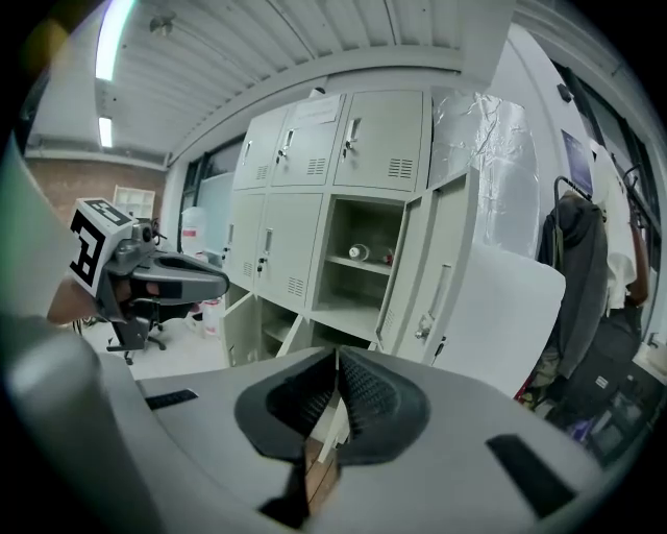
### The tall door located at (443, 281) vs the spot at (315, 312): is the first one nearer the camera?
yes

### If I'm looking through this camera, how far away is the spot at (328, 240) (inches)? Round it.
Roughly 22 inches.

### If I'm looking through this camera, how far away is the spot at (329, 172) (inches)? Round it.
I'd say 20 inches.

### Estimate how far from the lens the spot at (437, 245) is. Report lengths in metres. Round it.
The spot at (437, 245) sits about 0.27 metres away.

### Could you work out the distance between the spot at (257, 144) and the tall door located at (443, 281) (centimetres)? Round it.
roughly 97 centimetres

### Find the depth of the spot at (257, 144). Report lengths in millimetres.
Roughly 643 millimetres.

